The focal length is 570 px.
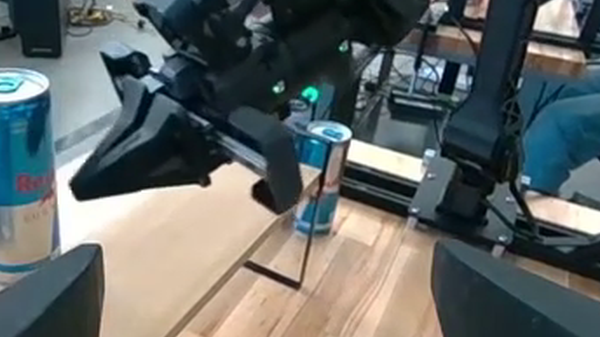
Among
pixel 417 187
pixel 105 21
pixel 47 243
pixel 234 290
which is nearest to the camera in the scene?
pixel 47 243

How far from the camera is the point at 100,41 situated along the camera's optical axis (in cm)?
376.6

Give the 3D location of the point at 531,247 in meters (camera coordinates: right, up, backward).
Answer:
(0.281, -0.098, -0.747)

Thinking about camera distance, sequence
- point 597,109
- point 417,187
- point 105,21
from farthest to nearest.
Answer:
point 105,21 > point 597,109 > point 417,187

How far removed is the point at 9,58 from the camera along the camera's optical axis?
328.3 cm

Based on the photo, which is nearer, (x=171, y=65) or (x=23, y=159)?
(x=23, y=159)

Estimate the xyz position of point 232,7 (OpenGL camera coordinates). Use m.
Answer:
(-0.038, 0.090, -0.315)

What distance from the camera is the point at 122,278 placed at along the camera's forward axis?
1.247 ft

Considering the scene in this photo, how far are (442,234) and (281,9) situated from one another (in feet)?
1.611

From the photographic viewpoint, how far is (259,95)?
0.349 metres

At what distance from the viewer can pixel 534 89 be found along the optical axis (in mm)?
1730

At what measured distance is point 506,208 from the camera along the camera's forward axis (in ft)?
2.573

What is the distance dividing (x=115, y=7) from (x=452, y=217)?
4.018 metres

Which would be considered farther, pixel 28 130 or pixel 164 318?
pixel 164 318

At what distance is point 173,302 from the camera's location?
0.370 m

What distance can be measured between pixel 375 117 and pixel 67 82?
1.730m

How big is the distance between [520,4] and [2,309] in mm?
610

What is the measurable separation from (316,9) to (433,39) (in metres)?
1.408

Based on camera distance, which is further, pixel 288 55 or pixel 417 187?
pixel 417 187

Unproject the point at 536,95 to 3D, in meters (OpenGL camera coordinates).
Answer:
(0.665, 0.209, -1.733)

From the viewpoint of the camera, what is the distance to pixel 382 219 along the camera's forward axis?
2.556 feet

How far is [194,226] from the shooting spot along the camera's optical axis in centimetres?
44.9

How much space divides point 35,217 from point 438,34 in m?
1.565
